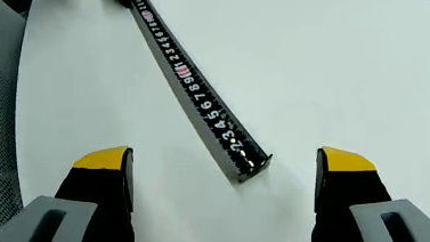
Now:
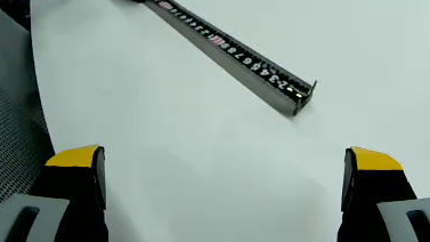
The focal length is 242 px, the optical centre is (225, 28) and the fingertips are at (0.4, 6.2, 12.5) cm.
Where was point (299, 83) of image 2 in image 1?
[254, 149]
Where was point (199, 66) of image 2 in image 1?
[159, 95]
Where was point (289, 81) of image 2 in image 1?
[244, 143]
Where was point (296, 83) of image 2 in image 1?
[252, 147]
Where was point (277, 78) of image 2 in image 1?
[233, 135]
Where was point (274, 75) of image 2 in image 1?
[230, 131]
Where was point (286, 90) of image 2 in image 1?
[238, 154]
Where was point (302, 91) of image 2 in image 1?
[256, 159]
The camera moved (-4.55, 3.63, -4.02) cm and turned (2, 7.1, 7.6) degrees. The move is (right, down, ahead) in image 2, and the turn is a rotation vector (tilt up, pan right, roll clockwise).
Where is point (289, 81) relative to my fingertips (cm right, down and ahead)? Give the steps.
Same point in image 1: (244, 143)
Lens distortion: too large to triangulate
Estimated depth ≈ 18.3 cm
Right of the camera ≈ 5.0 cm
Down from the camera ≈ 4.2 cm
From the fingertips = (right, down, depth) - fingertips = (5.0, 4.2, 18.3) - (0.4, 6.2, 12.5) = (4.6, -2.0, 5.8) cm
If I closed now, would that point be between the fingertips? no
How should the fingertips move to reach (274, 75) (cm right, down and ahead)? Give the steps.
Same point in image 1: (230, 131)
Lens distortion: small
With the camera's turn undone = (230, 131) rotated by (-2, -7.1, -7.6) degrees = (214, 142)
Parallax in y = 142 - 75 = 67 px
Pixels from centre = 142 - 28 = 114 px
Depth = (focal length * move down - pixels from centre * move ahead) / parallax = (242 * 3.63 - 114 * (-4.02)) / 67 = (878.46 - (-458.28)) / 67 = 1336.74 / 67 = 20.0 cm
Right of the camera = (x - centre x) * depth / focal length = (274 - 225) * 20.0 / 242 = 4.0 cm
Down from the camera = (y - centre y) * depth / focal length = (75 - 28) * 20.0 / 242 = 3.9 cm
From the fingertips = (right, down, depth) - fingertips = (4.0, 3.9, 20.0) - (0.4, 6.2, 12.5) = (3.6, -2.3, 7.5) cm
If I closed now, would that point be between the fingertips? no
